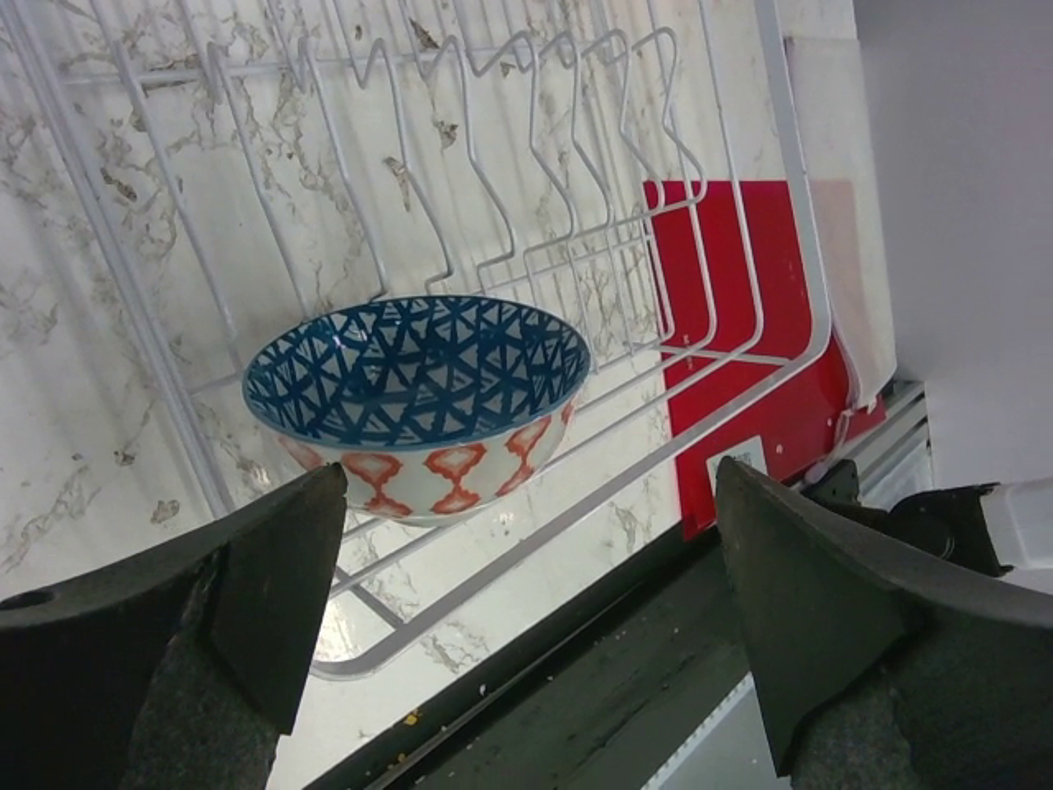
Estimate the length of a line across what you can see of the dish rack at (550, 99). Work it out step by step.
Real span ≈ 31.4 cm
Edge pixels: (142, 355), (789, 85)
Apparent span = √((789 - 142)² + (355 - 85)²) = 701 px
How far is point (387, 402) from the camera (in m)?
0.27
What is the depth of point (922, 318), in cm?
71.5
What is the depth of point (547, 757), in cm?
36.9
